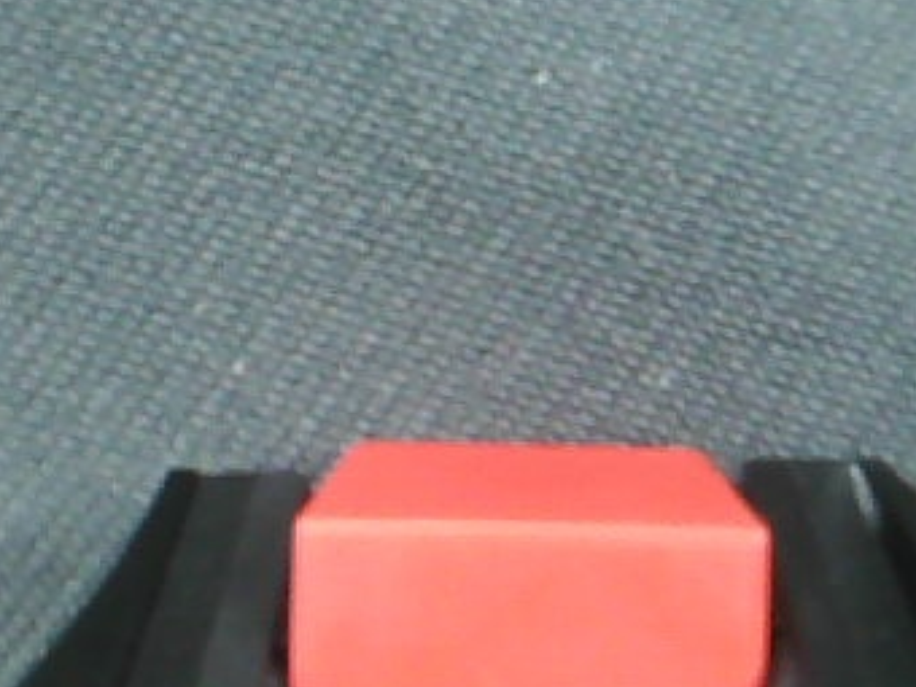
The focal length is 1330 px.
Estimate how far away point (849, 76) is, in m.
0.141
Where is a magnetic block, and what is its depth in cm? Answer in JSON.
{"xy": [529, 623], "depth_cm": 9.2}
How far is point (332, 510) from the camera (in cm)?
9.6
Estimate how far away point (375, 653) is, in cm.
9.3
